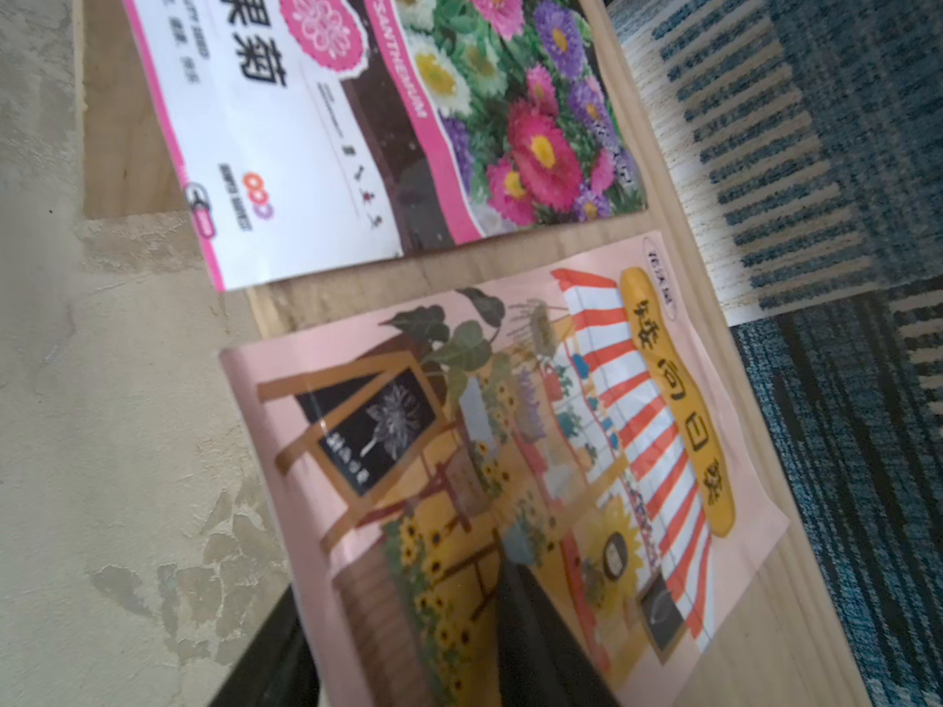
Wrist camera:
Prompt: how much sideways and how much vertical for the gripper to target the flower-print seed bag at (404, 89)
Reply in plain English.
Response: The move is 3 mm left and 88 mm up.

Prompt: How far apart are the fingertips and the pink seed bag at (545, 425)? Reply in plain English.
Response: About 50 mm straight-line.

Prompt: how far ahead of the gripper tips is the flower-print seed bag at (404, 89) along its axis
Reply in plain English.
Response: Estimated 70 mm.

